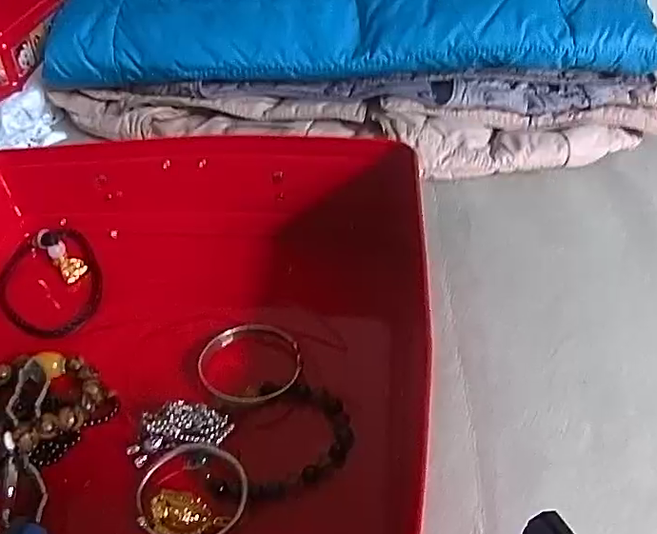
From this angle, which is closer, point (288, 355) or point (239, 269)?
point (288, 355)

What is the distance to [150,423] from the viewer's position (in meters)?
0.236

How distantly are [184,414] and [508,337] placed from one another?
160 millimetres

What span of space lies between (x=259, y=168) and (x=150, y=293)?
8.9 centimetres

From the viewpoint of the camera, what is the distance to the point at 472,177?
1.229ft

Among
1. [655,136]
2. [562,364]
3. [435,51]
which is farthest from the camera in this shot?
[655,136]

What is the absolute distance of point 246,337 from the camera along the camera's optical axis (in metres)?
0.284

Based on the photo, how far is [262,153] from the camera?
0.990 feet

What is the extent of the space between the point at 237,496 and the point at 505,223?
0.735 ft

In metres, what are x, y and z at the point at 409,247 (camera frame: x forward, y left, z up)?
(0.259, -0.036, 0.009)

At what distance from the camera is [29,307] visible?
0.302m

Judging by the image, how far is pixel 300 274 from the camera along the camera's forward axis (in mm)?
313

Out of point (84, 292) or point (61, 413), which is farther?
point (84, 292)

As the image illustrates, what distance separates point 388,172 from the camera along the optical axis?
29.4 centimetres

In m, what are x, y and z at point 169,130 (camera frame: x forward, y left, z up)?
(0.404, 0.112, 0.100)

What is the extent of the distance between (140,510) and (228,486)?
38 millimetres

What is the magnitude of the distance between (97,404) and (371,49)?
27.6 centimetres

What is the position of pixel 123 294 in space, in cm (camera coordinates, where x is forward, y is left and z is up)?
(30.7, 11.2, -1.3)

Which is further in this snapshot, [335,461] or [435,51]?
[435,51]

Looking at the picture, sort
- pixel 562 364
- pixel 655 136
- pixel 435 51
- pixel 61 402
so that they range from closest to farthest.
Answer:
1. pixel 61 402
2. pixel 562 364
3. pixel 435 51
4. pixel 655 136

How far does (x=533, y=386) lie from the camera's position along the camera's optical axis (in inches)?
10.21

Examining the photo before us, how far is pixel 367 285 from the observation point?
305 mm

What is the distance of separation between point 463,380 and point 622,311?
0.357 ft
